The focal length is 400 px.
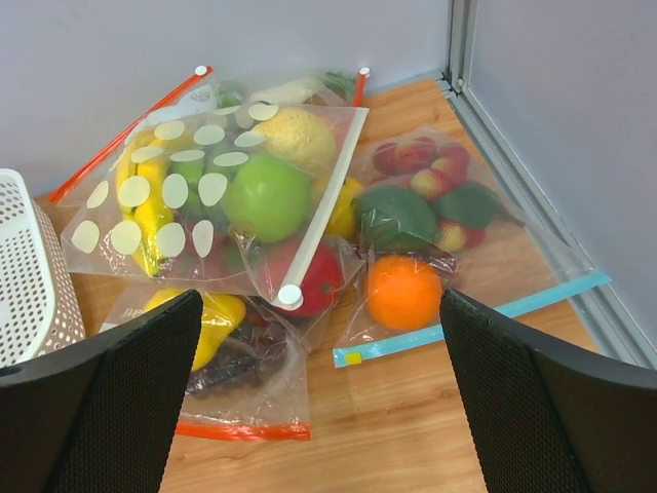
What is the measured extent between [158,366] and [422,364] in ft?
1.06

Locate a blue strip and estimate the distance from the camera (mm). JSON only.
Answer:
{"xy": [424, 336], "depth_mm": 357}

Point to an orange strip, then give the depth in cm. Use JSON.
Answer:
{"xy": [241, 431], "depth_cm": 30.9}

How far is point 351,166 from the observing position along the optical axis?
0.47 m

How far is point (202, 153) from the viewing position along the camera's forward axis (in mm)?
347

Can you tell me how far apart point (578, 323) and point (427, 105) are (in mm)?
354

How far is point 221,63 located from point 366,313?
416mm

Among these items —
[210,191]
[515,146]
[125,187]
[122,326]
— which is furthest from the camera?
[515,146]

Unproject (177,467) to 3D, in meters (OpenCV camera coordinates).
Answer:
(-0.141, 0.214, 0.378)

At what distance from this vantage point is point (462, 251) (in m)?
0.39

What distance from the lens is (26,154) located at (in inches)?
23.86

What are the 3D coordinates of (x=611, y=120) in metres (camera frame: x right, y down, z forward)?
(0.261, -0.113, 0.356)

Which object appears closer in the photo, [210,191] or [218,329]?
[210,191]

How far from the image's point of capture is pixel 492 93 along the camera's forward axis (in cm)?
55.0

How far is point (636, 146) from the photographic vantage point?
1.106 ft

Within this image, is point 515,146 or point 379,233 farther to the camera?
point 515,146

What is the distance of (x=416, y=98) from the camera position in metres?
0.59

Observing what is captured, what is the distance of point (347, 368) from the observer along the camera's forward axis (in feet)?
1.31

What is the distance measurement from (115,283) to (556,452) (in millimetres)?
538
